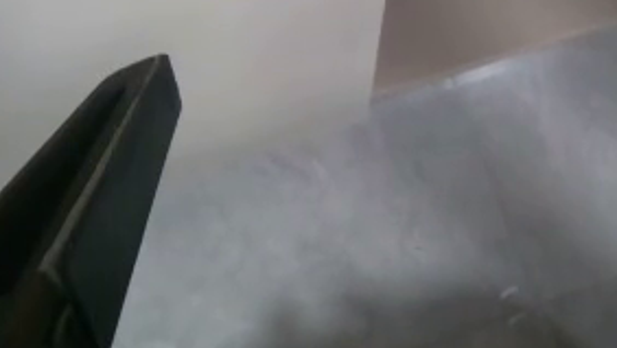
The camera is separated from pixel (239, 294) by 0.77 metres.
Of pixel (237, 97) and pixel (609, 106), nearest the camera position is pixel (237, 97).
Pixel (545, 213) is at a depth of 0.79 metres.
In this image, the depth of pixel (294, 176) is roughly 0.79 metres.
